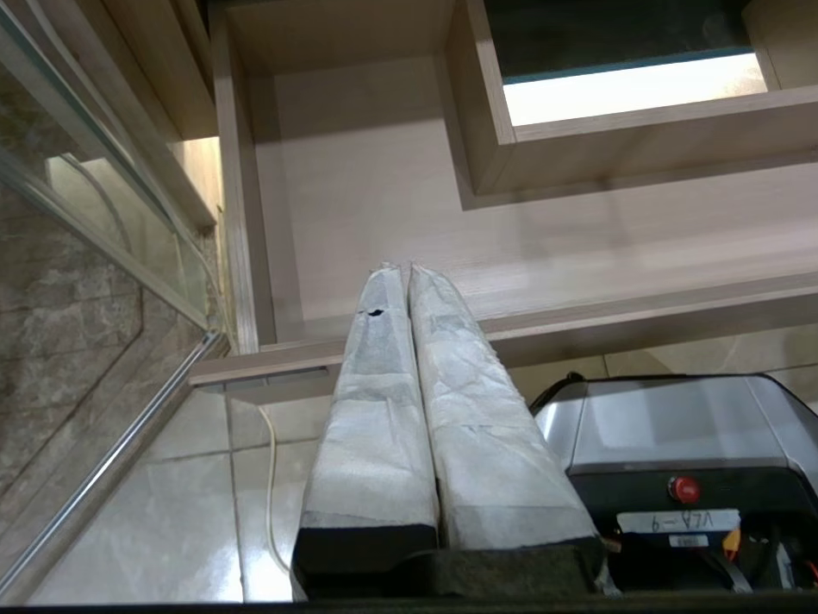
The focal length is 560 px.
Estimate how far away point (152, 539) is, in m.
0.81
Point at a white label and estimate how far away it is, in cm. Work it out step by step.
Location: (663, 522)
Edges: (618, 523), (740, 519)
Span in pixels = sqrt((740 - 618)^2 + (523 - 519)^2) = 122 px
True span: about 12.8 cm
Distance from the camera = focal length * true span / span in pixels = 560 * 12.8 / 122 = 58.8 cm
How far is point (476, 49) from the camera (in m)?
0.56
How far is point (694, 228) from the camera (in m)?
0.64
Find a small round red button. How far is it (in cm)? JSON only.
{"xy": [683, 485], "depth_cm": 57.6}
